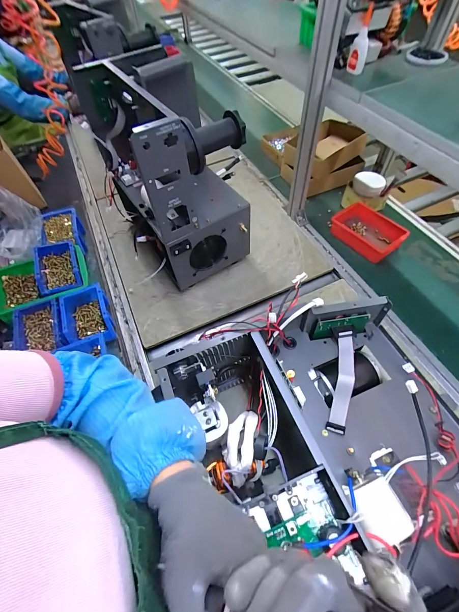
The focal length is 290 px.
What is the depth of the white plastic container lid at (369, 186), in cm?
95.0
